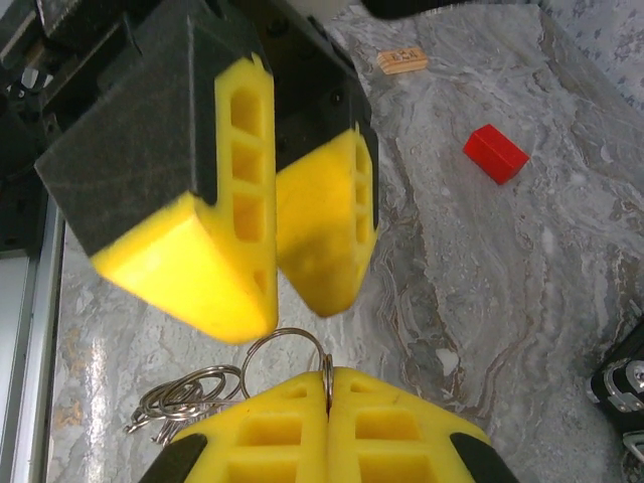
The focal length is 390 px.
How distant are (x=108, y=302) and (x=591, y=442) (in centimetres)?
39.2

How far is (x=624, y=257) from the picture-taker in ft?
1.31

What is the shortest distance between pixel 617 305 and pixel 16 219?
0.54 metres

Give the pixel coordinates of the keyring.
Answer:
[285,331]

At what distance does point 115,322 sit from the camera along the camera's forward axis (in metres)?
0.30

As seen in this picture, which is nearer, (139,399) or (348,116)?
(348,116)

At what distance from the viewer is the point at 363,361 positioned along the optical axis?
31.1 centimetres

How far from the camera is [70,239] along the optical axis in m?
0.33

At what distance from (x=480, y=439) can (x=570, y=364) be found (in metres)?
0.34

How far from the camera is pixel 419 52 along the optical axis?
52.1cm

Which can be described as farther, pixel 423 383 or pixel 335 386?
pixel 423 383

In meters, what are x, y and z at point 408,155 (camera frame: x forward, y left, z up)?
(0.437, -0.094, 0.096)

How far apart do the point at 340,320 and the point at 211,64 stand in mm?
272

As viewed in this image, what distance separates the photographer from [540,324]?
0.35m

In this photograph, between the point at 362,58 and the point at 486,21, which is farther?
the point at 486,21

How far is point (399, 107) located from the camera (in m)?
0.48

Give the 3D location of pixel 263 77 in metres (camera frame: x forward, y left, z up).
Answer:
(0.090, 0.014, 0.038)

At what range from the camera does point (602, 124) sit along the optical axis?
0.52 m
